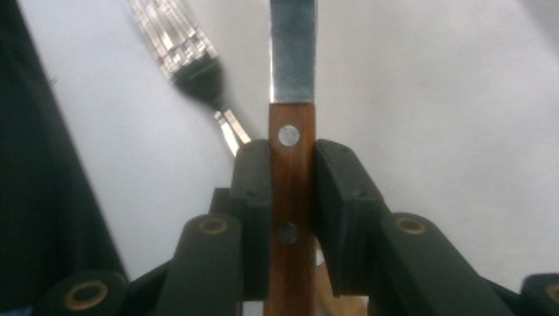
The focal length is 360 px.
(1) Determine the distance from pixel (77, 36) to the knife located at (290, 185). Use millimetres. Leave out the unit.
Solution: 145
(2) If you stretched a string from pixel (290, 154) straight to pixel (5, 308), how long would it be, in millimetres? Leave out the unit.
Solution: 171
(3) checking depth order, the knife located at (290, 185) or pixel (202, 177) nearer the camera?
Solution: knife located at (290, 185)
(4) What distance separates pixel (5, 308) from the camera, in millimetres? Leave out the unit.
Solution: 165
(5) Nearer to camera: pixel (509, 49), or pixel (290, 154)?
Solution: pixel (290, 154)
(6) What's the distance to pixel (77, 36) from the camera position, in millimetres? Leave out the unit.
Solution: 167
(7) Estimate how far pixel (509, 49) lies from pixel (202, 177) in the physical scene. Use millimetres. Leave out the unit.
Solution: 156
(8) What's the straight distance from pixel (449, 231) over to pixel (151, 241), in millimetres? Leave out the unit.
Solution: 127
